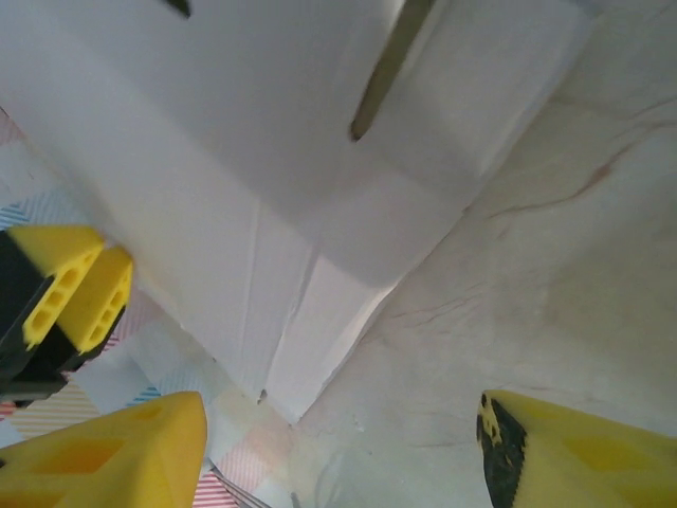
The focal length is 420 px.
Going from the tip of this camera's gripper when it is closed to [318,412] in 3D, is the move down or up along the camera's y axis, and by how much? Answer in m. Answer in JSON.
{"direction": "down", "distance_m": 0.047}

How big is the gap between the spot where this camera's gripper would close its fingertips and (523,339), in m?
0.048

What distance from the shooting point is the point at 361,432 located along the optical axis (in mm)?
197

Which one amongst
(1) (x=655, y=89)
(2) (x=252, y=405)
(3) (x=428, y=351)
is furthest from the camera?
(2) (x=252, y=405)

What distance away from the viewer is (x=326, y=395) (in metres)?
0.201

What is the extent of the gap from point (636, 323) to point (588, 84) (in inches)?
1.85

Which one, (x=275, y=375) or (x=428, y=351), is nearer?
(x=428, y=351)

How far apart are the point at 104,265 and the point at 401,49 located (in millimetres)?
237

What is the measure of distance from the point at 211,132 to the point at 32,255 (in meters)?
0.124

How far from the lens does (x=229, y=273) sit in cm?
20.1

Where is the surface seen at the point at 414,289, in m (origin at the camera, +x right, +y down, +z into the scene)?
(0.023, 0.010, 0.119)

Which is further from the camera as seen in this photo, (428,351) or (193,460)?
(428,351)

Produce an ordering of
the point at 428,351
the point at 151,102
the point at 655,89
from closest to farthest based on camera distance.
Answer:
the point at 655,89
the point at 428,351
the point at 151,102

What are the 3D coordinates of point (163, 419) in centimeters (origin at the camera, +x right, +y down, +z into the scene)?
(-3.1, 3.0, 7.6)

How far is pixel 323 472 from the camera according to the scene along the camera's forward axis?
10.71 inches

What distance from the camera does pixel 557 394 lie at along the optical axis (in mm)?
104

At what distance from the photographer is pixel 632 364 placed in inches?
3.38

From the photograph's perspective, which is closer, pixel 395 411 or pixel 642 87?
pixel 642 87

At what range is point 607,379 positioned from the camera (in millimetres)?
92

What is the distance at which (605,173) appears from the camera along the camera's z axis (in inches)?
2.78

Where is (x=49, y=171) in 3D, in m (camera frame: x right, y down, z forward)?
(-0.236, -0.069, 0.342)

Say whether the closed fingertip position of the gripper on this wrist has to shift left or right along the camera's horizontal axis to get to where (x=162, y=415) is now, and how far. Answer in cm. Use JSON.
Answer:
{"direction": "left", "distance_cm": 3.4}

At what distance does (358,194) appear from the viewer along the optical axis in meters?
0.113

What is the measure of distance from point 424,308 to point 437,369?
0.081 ft

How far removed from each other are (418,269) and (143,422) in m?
0.074

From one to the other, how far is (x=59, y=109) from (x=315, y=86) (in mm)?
211

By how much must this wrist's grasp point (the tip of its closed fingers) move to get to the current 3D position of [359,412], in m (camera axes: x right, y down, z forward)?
(0.010, 0.035, 0.093)
